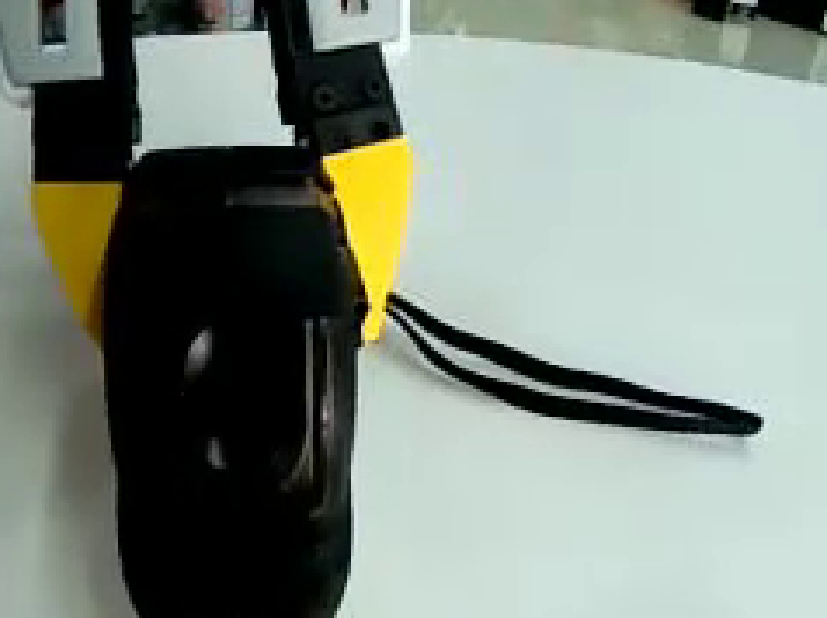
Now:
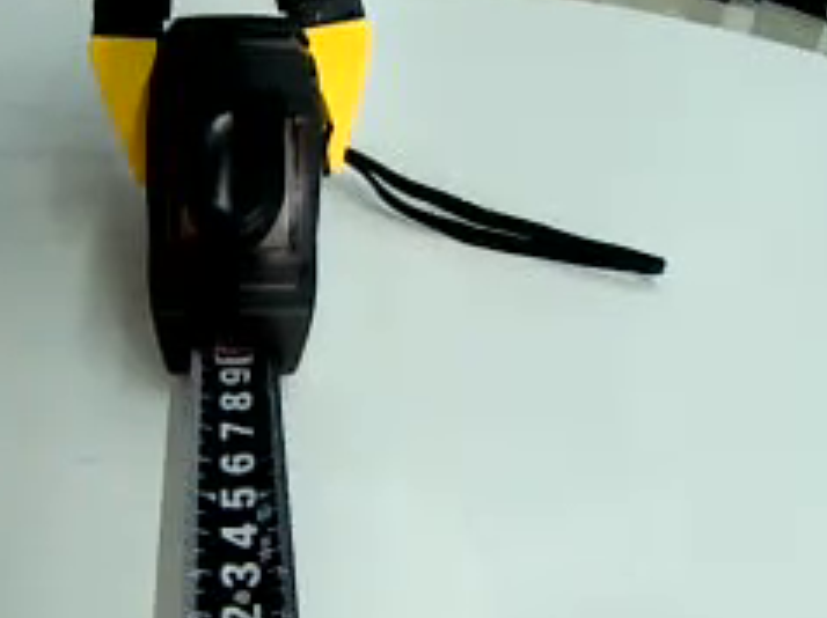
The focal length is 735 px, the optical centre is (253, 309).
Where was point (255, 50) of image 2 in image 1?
[257, 210]
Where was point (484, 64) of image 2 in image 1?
[517, 140]
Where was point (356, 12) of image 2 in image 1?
[390, 127]
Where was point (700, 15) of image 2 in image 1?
[697, 39]
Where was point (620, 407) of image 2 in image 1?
[714, 615]
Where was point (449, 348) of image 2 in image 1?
[514, 561]
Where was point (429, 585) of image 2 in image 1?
out of view
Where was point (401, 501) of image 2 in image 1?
out of view
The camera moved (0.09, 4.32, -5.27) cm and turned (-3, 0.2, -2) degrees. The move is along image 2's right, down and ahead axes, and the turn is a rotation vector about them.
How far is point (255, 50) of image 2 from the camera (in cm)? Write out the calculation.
Match in image 1: (257, 210)
Lens distortion: too large to triangulate
Depth ≈ 18.8 cm
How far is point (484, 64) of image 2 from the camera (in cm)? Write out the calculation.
Match in image 1: (517, 140)
Lens distortion: too large to triangulate
Depth ≈ 39.1 cm
